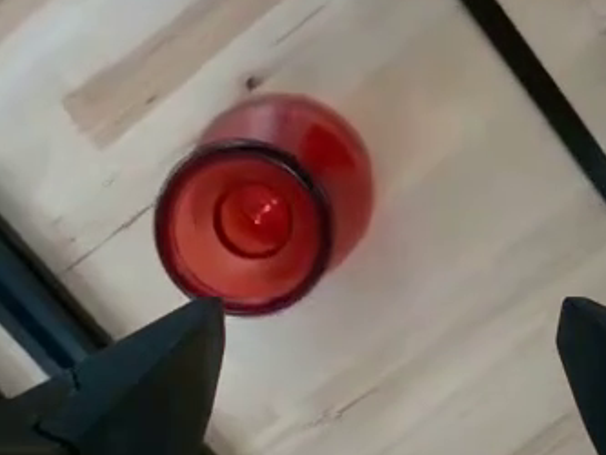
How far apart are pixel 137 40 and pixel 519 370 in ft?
0.679

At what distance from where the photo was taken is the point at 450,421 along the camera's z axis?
0.830ft

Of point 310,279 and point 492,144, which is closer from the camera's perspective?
point 310,279

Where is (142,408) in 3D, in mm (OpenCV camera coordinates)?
(-20, 23, 75)

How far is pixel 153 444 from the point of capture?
0.079 m

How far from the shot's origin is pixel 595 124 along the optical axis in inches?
8.88

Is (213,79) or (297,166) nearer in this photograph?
(297,166)

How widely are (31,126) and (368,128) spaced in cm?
13.5

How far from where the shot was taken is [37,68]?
0.239 metres

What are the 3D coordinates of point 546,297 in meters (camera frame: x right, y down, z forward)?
(0.102, 0.029, 0.240)

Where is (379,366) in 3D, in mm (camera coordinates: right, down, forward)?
(33, 59, 251)

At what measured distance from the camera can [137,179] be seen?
0.244 m

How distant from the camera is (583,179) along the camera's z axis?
0.753ft

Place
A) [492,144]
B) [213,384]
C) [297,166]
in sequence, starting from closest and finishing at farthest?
1. [213,384]
2. [297,166]
3. [492,144]

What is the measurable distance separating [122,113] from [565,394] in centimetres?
21.9

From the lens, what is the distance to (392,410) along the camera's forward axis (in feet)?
0.834

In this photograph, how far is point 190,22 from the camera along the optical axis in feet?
0.758

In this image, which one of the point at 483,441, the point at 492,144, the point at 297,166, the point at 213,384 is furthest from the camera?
the point at 483,441

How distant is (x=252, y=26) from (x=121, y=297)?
12.4 cm

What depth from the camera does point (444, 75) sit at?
22.7 centimetres

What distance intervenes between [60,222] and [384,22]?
15.4 cm

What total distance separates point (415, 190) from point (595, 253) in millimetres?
80

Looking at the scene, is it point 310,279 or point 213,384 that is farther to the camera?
point 310,279
